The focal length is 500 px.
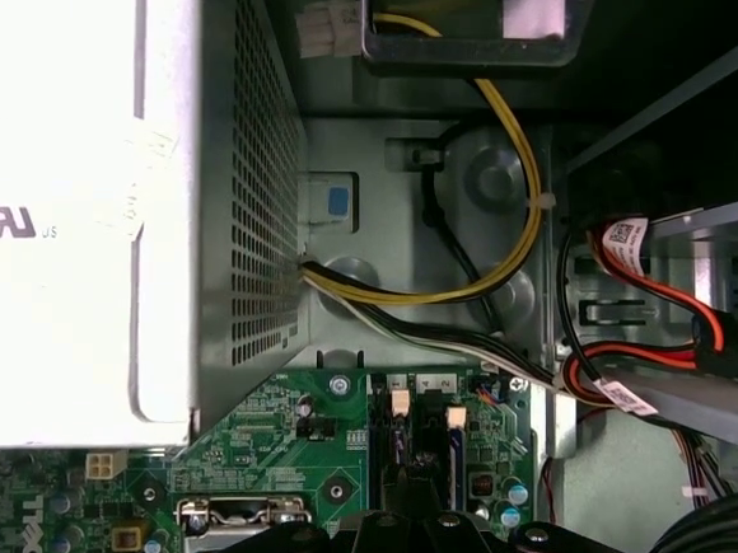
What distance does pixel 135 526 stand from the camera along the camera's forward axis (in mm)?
194

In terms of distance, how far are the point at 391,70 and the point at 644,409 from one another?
0.114 m

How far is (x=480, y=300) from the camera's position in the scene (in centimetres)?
21.8

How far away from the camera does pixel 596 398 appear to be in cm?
18.7

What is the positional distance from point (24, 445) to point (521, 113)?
203mm

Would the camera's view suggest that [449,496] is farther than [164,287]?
Yes

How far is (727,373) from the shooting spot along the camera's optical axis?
0.132 metres

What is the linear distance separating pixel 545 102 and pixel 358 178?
0.082 meters

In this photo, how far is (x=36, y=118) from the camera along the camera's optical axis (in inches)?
2.60

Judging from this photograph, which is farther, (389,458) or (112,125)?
(389,458)

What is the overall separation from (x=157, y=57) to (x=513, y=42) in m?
0.048

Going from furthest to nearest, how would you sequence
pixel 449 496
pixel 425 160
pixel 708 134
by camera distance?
pixel 425 160 > pixel 449 496 > pixel 708 134

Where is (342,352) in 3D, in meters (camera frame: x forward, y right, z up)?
(0.216, -0.011, -0.033)

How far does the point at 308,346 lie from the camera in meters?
0.216

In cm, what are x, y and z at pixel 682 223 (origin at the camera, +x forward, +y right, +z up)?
(14.0, 8.9, 1.5)

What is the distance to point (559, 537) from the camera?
10.3 centimetres

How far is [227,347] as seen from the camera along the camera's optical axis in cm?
8.2
